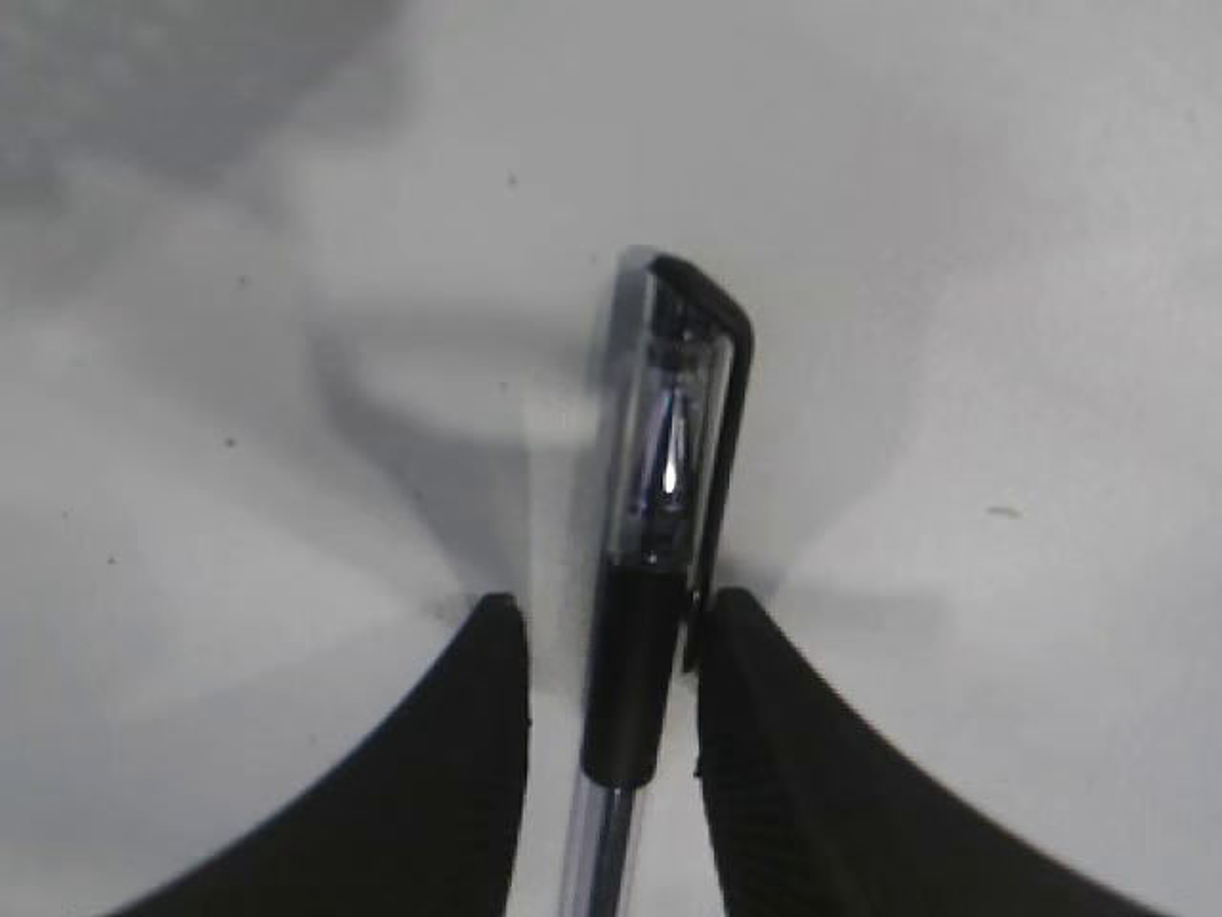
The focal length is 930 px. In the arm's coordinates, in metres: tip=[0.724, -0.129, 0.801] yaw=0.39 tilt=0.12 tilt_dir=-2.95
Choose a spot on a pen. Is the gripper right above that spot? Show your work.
Pen: at (650, 633)
Going straight down, the gripper lands at: (605, 617)
Error right in the picture ≈ 0.006 m
Error up in the picture ≈ 0.001 m
Picture right, in the arm's axes = (cos(yaw), sin(yaw)) = (cos(0.39), sin(0.39)) = (0.925, 0.380)
Picture up, in the arm's axes = (-sin(yaw), cos(yaw)) = (-0.380, 0.925)
Move = error right × picture right + error up × picture up = 0.006 × (0.925, 0.380) + 0.001 × (-0.380, 0.925) = (0.005, 0.003) m
Target = tip + move = (0.724, -0.129) + (0.005, 0.003) = (0.729, -0.126) m
Length of the move = √(0.005² + 0.003²) = 0.006 m
Lined up (within 0.02 m)? 0.006 < 0.02, so yes
